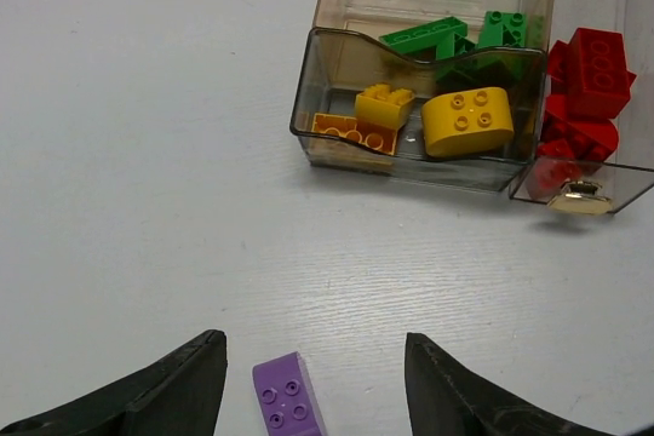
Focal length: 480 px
Q: If the gripper moved right, as seen from its wrist camera, would that carry it toward the red lego at (598,80)?
A: yes
Q: After swapping the positions of the red lego at (598,80) and the purple brick at (281,379) in an editor, which side of the purple brick at (281,379) is the red lego at (598,80) on, right or left?
A: left
